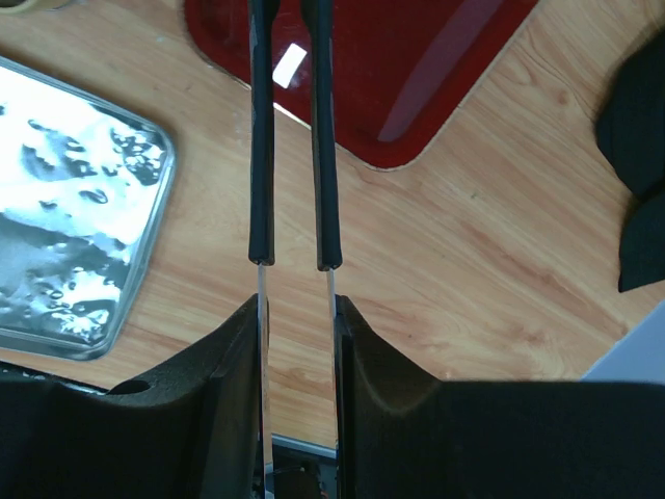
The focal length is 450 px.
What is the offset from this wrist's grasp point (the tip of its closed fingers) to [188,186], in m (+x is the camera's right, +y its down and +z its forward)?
(-0.082, -0.059, 0.135)

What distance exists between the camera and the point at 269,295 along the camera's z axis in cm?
34.1

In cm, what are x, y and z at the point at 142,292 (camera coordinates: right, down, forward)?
(-13.5, 3.1, 31.4)

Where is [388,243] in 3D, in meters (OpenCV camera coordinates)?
(0.042, -0.004, 0.342)

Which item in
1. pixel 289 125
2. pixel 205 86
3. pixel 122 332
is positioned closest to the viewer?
pixel 205 86

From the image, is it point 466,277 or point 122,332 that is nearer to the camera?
point 122,332

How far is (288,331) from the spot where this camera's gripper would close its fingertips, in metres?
0.221

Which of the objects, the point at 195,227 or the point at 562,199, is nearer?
the point at 195,227

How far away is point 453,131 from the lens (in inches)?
12.12

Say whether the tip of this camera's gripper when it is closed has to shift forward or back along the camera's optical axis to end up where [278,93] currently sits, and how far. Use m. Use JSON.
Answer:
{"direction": "forward", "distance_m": 0.116}

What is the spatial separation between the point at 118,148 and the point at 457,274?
27.0 centimetres

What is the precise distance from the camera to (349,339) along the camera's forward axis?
0.102 meters

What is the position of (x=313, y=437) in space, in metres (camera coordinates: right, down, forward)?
(-0.019, 0.184, 0.438)

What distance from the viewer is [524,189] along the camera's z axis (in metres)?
0.347

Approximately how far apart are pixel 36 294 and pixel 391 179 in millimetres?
254

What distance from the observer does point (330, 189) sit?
12.6 cm

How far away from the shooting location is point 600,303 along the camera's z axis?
43.5cm

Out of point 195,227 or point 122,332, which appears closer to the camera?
point 195,227

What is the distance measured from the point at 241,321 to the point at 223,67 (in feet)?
0.601

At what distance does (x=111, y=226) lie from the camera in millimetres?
282

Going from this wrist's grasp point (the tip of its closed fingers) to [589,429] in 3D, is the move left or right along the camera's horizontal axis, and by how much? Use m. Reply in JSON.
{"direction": "right", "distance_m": 0.029}

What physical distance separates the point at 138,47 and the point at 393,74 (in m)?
0.149

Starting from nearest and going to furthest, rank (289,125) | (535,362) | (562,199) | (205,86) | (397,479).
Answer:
(397,479) < (205,86) < (289,125) < (562,199) < (535,362)

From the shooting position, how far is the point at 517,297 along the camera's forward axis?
0.405 m

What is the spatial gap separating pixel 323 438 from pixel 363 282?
0.186 m

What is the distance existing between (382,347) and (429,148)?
0.238 metres

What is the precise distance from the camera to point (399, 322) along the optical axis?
0.387 m
